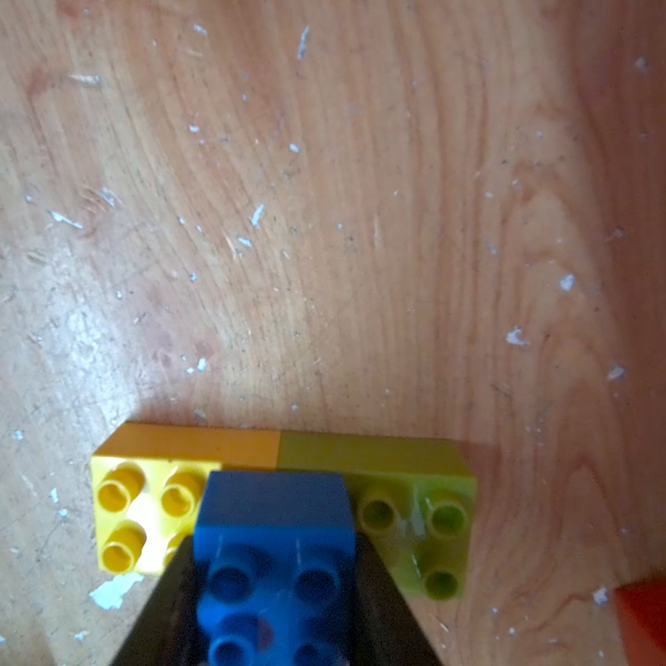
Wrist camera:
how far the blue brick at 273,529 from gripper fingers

2.5 cm

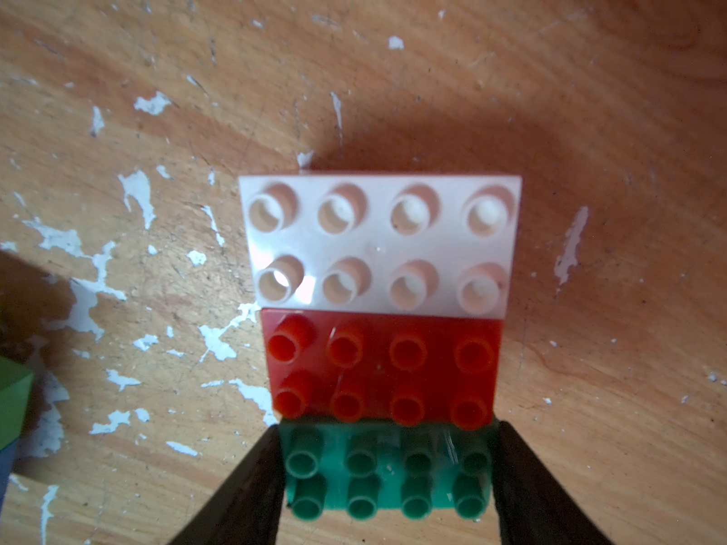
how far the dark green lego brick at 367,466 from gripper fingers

1.2 cm

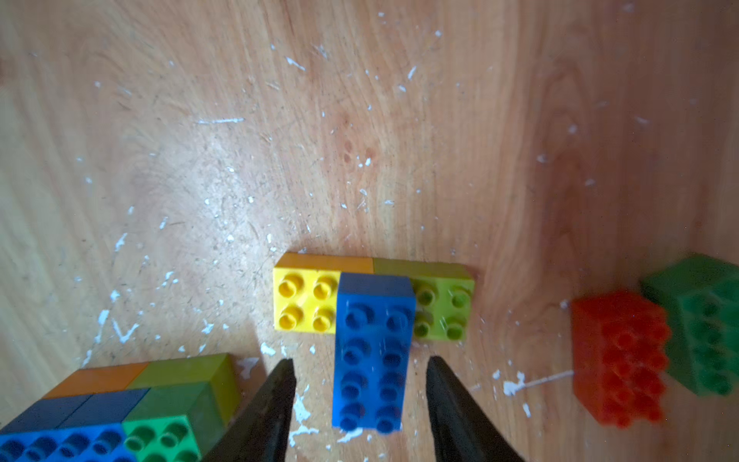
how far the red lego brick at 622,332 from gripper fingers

12.9 cm

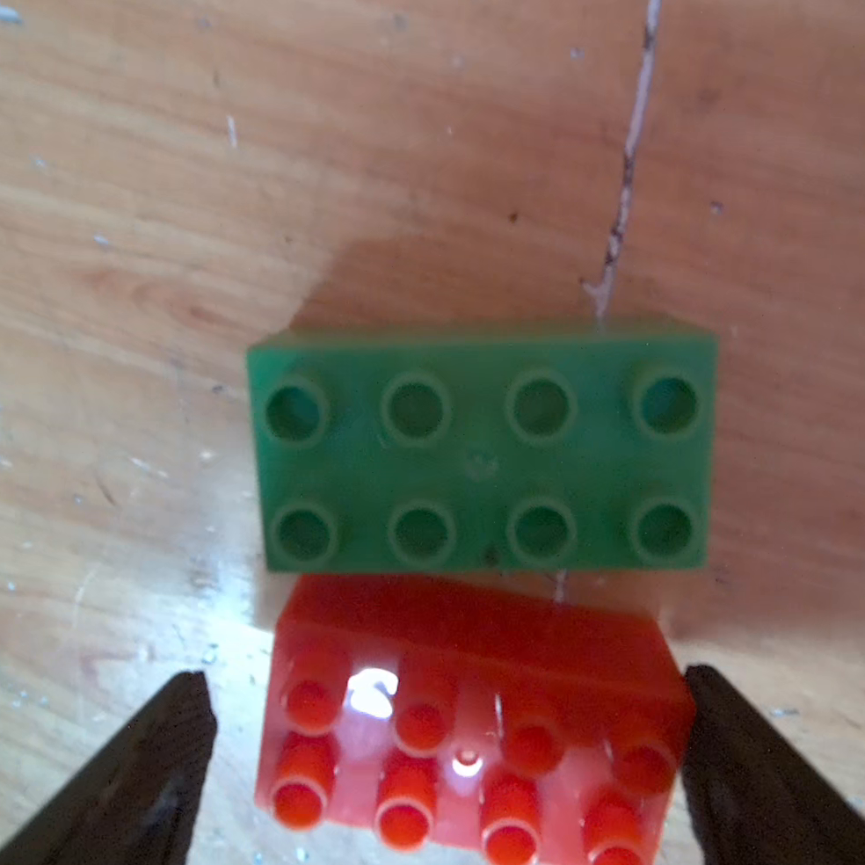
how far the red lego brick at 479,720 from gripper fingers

0.8 cm

